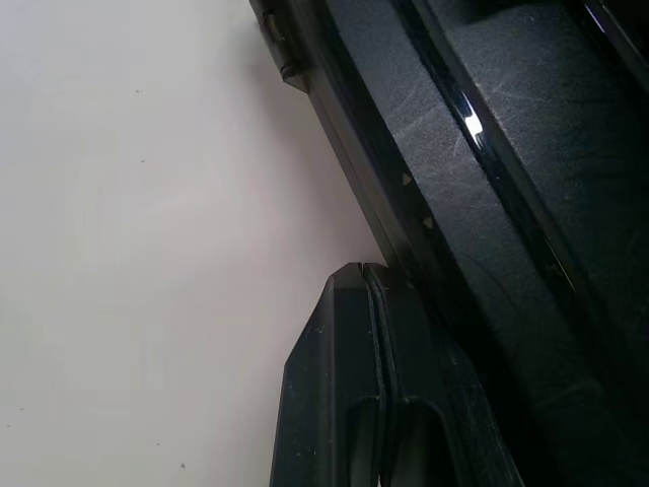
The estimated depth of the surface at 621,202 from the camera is 7.3 cm.
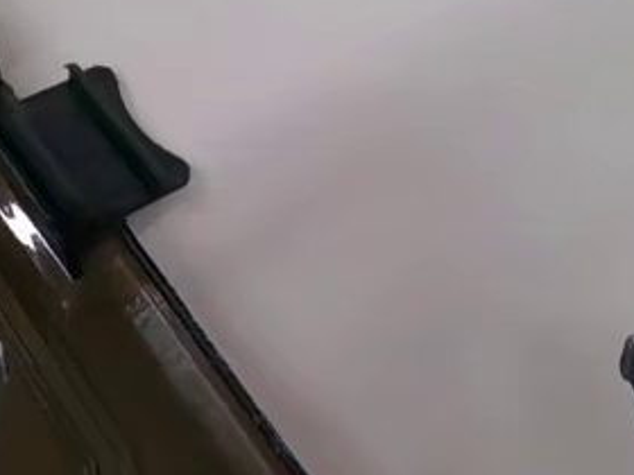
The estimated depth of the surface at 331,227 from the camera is 17.3 cm.
